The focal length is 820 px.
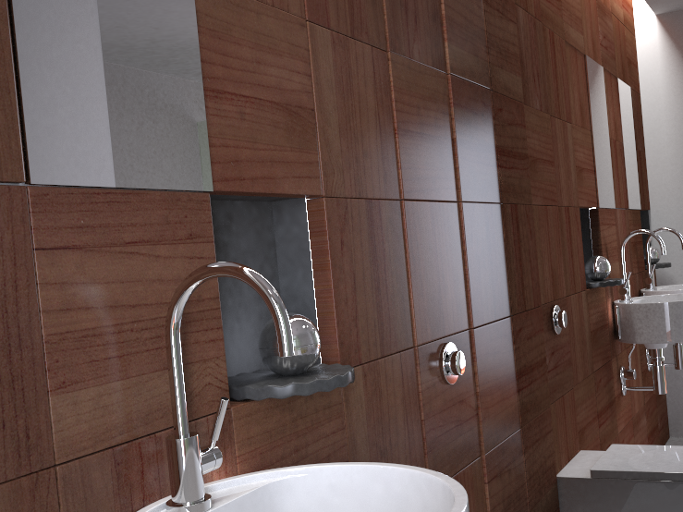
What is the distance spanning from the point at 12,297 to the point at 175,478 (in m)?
0.30

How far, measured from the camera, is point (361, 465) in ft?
3.74

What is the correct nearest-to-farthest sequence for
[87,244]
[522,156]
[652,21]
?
[87,244] < [652,21] < [522,156]

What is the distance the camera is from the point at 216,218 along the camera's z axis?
1405 millimetres

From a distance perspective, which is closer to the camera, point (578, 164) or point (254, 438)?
point (254, 438)

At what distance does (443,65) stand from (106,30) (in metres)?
1.11

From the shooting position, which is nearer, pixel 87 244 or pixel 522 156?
pixel 87 244

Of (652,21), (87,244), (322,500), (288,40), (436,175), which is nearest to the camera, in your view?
(87,244)

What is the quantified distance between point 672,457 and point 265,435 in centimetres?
128

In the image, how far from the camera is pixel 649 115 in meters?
2.07

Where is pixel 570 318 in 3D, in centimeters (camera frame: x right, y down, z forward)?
(62, 17, 219)

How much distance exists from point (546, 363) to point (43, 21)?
5.42 ft

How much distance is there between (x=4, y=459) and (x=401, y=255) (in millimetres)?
1004

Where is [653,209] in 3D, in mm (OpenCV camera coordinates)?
(805, -121, 2073)

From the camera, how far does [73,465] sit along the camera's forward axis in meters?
0.96

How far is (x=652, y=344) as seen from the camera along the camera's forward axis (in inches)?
82.2

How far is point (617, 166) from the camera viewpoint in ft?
6.94

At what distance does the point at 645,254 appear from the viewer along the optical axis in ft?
6.85

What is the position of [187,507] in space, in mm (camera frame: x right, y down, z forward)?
(-191, 312, 1022)

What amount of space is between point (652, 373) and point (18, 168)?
5.56 ft

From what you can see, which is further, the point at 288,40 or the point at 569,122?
the point at 569,122

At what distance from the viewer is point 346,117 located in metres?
1.58

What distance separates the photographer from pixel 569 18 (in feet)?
7.10
